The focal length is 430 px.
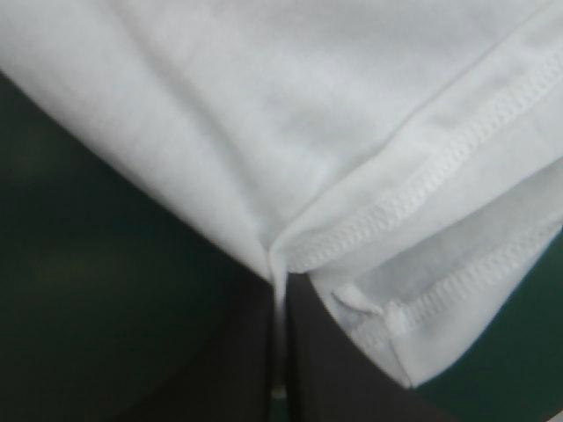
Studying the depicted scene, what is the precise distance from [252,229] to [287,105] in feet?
0.101

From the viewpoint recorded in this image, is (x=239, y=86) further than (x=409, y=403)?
Yes

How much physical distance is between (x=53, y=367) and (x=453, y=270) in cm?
10.5

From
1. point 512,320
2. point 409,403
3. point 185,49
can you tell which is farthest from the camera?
point 512,320

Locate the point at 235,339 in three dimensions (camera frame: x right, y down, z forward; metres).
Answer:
(-0.008, 0.028, 0.082)

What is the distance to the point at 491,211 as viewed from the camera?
0.115 metres

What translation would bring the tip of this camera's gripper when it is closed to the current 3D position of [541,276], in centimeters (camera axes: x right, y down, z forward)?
(7.6, -0.6, 0.9)

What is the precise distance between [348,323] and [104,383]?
6.6cm

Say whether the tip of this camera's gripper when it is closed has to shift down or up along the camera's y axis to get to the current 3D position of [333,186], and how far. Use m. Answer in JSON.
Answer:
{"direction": "up", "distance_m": 0.032}

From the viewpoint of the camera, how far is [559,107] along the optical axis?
0.344 feet

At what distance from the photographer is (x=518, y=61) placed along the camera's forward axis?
0.336 ft

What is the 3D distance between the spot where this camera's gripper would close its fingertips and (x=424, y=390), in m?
0.057

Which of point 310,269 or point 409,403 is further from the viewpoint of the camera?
point 310,269

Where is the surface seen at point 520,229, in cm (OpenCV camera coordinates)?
(6.3, 1.0, 11.5)

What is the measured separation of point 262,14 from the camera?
0.316 ft

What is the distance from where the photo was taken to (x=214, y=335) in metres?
0.085

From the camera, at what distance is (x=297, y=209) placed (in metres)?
0.105

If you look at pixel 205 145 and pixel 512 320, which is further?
pixel 512 320

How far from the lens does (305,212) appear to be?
10.4cm

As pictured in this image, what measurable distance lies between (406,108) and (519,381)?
104 mm

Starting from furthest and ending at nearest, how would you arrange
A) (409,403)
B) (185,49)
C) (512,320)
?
(512,320) → (185,49) → (409,403)

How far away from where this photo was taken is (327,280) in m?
0.110

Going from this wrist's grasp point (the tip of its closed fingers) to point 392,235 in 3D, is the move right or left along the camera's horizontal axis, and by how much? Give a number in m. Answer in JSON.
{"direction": "right", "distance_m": 0.026}

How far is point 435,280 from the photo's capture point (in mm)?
116

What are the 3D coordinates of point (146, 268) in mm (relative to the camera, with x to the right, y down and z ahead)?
(-32, 19, 106)

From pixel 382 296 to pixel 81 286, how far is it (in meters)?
0.075

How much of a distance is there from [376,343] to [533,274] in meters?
0.053
